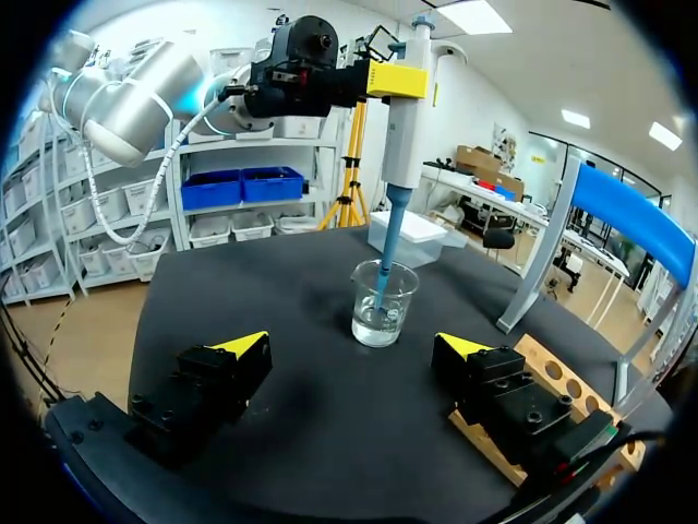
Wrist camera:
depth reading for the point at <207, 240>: 1.34 meters.
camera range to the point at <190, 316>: 0.24 meters.
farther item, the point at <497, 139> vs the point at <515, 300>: The point at <497, 139>.
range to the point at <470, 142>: 2.98 meters.
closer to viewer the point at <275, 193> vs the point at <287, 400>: The point at <287, 400>.
